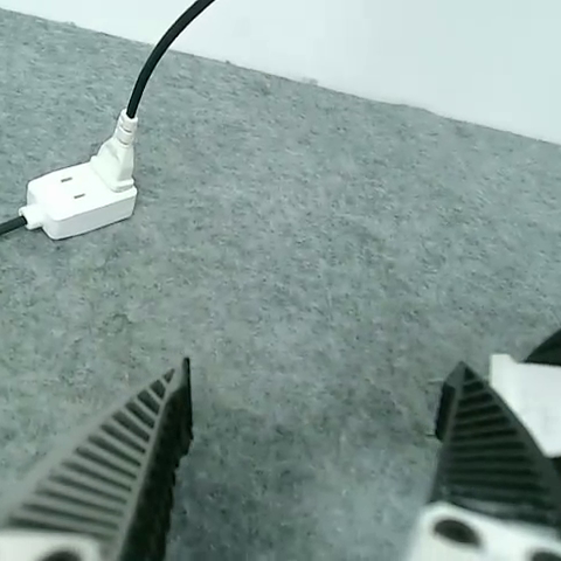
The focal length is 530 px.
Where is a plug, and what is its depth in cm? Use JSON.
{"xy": [80, 199], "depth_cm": 25.8}
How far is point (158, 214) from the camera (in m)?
0.298
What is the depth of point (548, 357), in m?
0.119
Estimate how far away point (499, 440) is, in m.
0.091
